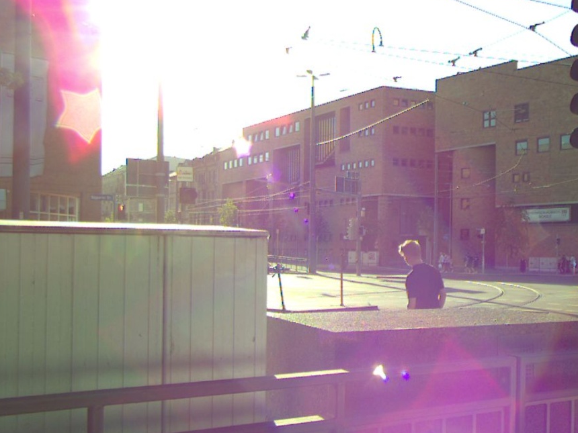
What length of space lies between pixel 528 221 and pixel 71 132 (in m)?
51.3

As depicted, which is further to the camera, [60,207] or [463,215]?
[463,215]

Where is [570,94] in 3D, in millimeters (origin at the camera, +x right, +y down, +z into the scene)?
(2283, -944, 5281)

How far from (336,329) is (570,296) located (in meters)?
12.0

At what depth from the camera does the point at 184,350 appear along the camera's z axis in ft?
32.6

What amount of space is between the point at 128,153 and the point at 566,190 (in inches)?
1820

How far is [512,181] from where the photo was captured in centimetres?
6828

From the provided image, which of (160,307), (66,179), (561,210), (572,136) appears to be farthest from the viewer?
(561,210)

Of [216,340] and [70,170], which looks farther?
[70,170]

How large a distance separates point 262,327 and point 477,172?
64.1 metres

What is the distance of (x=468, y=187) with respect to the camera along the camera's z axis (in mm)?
73034

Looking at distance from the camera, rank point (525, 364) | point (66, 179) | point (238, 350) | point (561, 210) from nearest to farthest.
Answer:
point (525, 364) < point (238, 350) < point (66, 179) < point (561, 210)

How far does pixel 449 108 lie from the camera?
7544 cm

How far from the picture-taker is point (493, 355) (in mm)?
9692

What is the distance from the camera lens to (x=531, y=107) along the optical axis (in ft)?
219

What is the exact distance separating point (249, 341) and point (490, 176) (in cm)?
6631

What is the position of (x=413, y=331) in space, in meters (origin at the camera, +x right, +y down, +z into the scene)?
(1.32, 1.18, 6.94)

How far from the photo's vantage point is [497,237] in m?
62.1

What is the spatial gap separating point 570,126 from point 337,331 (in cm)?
755

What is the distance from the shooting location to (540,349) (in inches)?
400

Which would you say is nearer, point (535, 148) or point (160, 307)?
point (160, 307)

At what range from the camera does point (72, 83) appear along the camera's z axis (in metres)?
27.9

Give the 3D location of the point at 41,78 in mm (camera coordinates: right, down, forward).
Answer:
(-8339, -4467, 22973)
